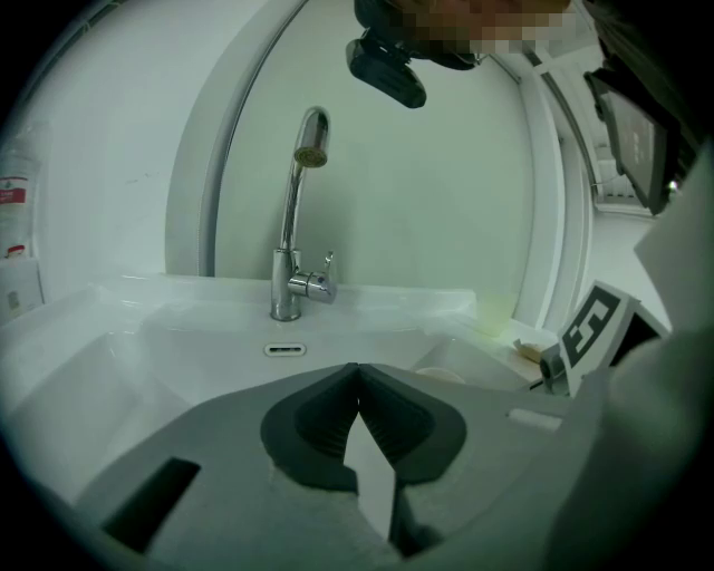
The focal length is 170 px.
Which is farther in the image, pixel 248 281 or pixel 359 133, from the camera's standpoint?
pixel 359 133

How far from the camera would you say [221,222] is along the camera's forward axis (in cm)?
34.0

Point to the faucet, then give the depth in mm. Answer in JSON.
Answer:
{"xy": [293, 224], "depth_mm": 217}

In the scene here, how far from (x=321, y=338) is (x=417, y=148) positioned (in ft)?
1.966

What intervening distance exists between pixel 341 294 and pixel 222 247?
33.3cm

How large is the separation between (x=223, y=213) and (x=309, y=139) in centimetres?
34.5

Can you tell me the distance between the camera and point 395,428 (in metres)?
0.066

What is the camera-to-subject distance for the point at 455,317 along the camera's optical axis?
38.2cm

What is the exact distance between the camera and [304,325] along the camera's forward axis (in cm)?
24.4

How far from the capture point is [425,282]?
55.2cm

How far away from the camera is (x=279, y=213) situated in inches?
14.91

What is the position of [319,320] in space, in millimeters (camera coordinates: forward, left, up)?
(266, 61, -60)

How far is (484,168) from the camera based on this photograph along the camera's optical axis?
1.743ft

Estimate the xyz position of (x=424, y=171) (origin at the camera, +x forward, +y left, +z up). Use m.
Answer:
(0.458, -0.214, 0.361)

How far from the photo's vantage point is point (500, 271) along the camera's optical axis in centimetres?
70.5

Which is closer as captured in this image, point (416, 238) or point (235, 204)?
point (235, 204)

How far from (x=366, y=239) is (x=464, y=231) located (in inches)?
15.88

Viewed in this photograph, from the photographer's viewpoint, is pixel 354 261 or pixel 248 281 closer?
pixel 248 281
